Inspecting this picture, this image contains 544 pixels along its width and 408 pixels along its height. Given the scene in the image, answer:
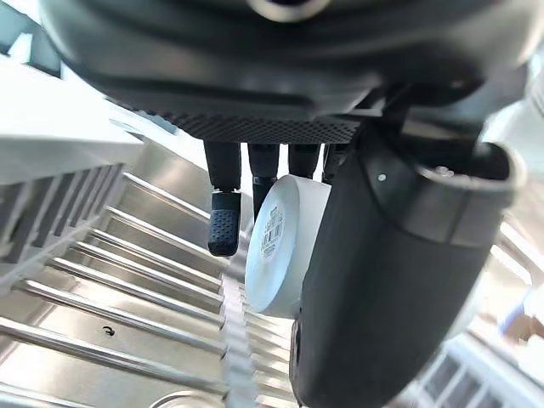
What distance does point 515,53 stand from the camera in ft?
0.136

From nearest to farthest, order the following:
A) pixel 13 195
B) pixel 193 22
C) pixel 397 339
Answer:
pixel 193 22
pixel 397 339
pixel 13 195

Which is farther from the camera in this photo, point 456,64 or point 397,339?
point 397,339

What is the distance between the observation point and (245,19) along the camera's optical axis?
37mm

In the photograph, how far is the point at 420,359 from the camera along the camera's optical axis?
63 mm

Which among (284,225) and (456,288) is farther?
(284,225)

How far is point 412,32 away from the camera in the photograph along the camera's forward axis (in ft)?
0.123

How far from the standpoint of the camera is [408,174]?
0.148 feet

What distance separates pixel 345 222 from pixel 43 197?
5.79 inches

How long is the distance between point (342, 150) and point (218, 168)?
6.4cm

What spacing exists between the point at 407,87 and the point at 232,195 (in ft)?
0.385

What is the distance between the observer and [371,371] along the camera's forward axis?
68 millimetres

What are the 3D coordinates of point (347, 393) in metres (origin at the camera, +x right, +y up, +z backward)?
(0.019, -0.052, -0.075)

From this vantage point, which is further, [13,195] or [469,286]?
[13,195]

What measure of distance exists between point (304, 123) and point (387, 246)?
0.040m

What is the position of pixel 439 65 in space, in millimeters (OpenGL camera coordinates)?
(25, 25, -41)

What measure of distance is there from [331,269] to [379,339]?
0.071 feet

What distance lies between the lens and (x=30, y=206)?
12.0cm

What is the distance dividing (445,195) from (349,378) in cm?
5.7

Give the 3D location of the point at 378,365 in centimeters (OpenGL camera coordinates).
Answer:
(2.5, -3.9, -6.6)

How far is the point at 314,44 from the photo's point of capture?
0.039m

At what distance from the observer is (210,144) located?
11.9 centimetres

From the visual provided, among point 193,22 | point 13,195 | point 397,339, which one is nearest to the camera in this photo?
point 193,22
